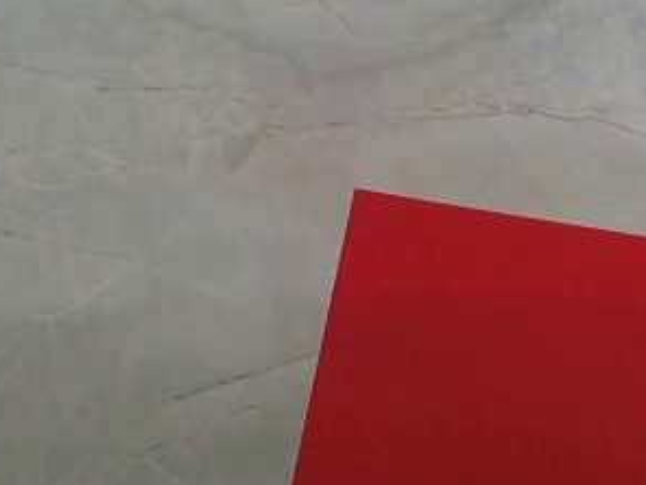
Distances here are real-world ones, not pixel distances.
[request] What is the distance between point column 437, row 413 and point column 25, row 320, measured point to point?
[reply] 0.075 meters
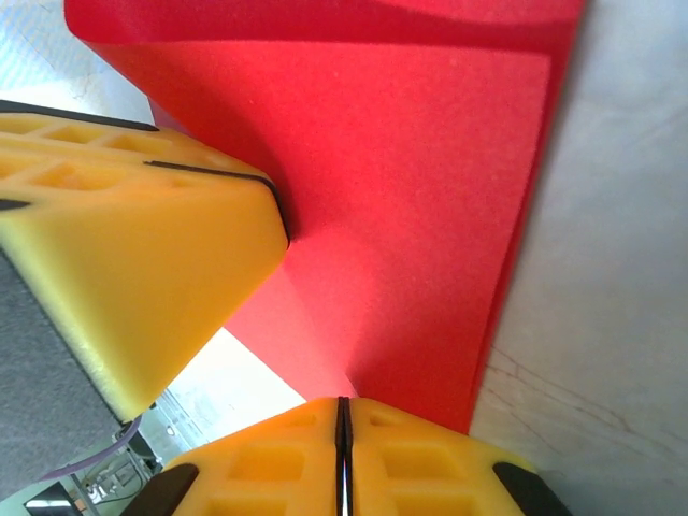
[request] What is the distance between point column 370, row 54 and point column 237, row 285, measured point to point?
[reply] 0.041 meters
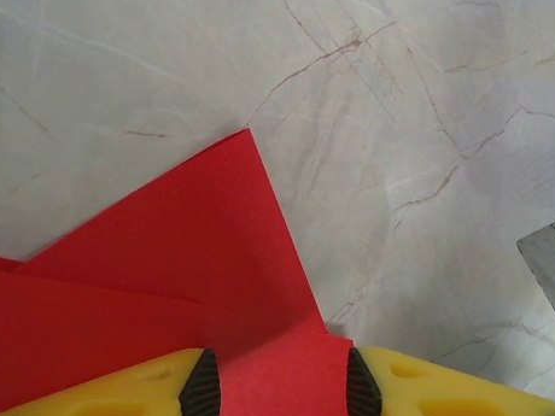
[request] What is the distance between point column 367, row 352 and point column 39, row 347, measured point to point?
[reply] 0.054 meters
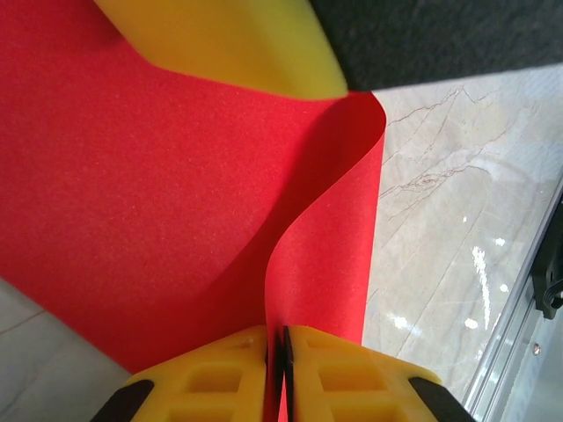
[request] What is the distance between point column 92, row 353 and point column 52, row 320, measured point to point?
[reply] 0.011 meters
